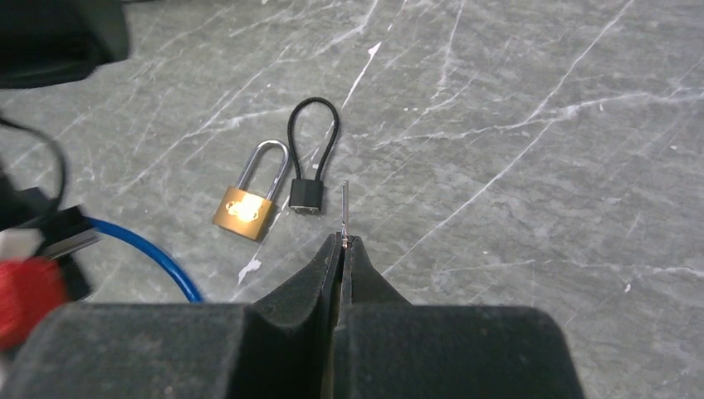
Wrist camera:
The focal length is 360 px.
Would you say the spot at (x=165, y=322) or the spot at (x=413, y=258) is farther from the camera? Use a full sentence.
Given the spot at (x=165, y=322) and the spot at (x=413, y=258), the farther one from the lens is the spot at (x=413, y=258).
Would you say the spot at (x=614, y=145) or the spot at (x=119, y=219) is farther from the camera? Use a full sentence.
Given the spot at (x=614, y=145) and the spot at (x=119, y=219), the farther one from the lens is the spot at (x=119, y=219).
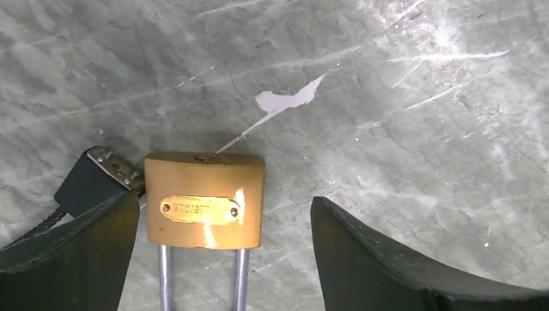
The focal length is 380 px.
Would you say the spot at (x=366, y=155) or the spot at (x=348, y=231) is farther from the camera? Use a full sentence.
Given the spot at (x=366, y=155) and the spot at (x=348, y=231), the farther one from the lens is the spot at (x=366, y=155).
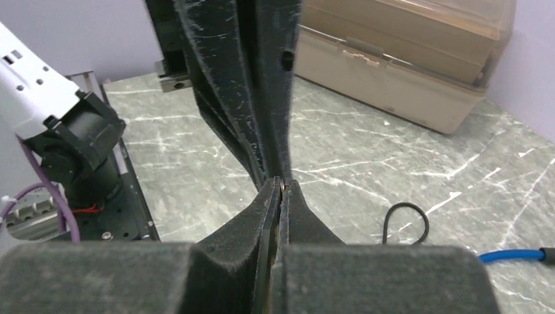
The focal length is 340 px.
Would you say the spot at (x=430, y=103) or the spot at (x=214, y=126) is farther from the camera? Use a full sentence.
Given the spot at (x=430, y=103) and the spot at (x=214, y=126), the farther one from the lens is the spot at (x=430, y=103).
